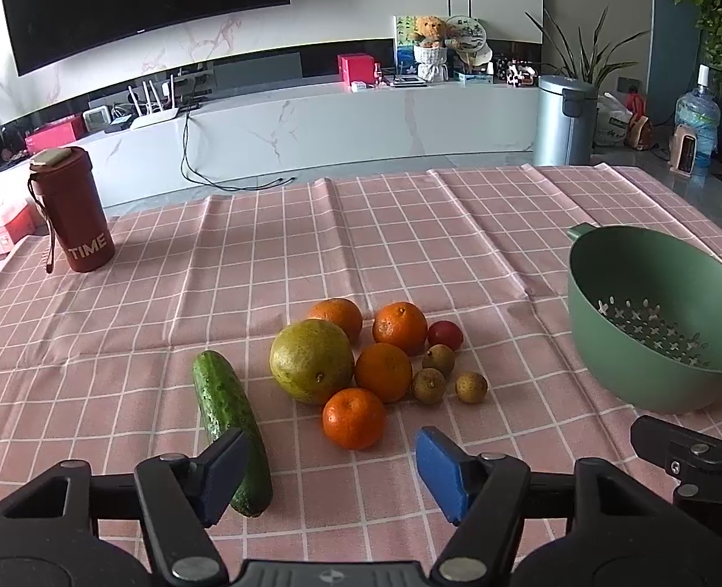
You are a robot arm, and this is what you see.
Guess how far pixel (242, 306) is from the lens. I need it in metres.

The camera is 0.451 m from pixel (242, 306).

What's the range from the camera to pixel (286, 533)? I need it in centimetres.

Around 26.1 cm.

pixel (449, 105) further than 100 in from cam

no

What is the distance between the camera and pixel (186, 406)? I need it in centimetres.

Close to 34.8 cm.

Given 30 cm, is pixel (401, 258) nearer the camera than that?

no

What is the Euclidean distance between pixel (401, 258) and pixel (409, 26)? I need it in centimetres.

Straight line: 171.3 cm.

